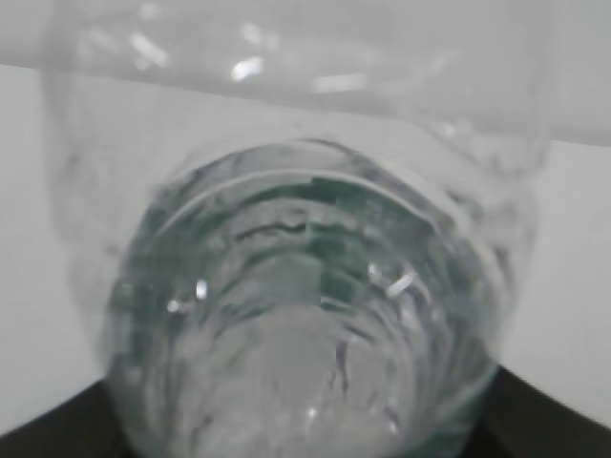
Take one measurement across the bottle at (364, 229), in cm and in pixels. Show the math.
Real span: about 25.9 cm
Opposite edges: (57, 229), (535, 229)
Apparent span = 535 - 57 = 478 px
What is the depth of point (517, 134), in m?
0.330
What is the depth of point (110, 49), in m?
0.432
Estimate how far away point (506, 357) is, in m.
0.179
